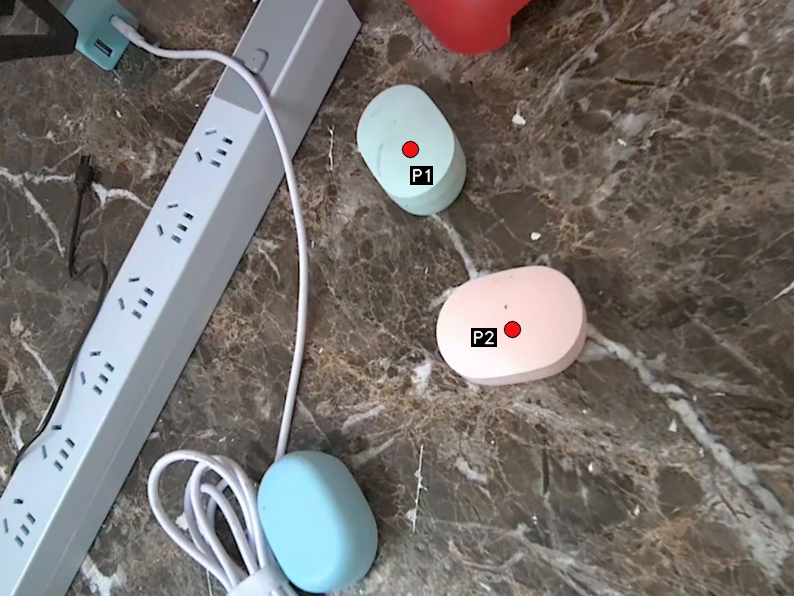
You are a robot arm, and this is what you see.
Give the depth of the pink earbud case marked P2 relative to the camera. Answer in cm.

about 21.4 cm

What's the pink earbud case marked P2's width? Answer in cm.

about 4.2 cm

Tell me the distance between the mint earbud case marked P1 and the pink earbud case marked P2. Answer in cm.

about 9.5 cm

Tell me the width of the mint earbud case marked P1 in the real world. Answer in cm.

about 4.1 cm

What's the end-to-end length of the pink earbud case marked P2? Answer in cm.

about 5.9 cm

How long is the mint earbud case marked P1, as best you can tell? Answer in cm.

about 6.2 cm

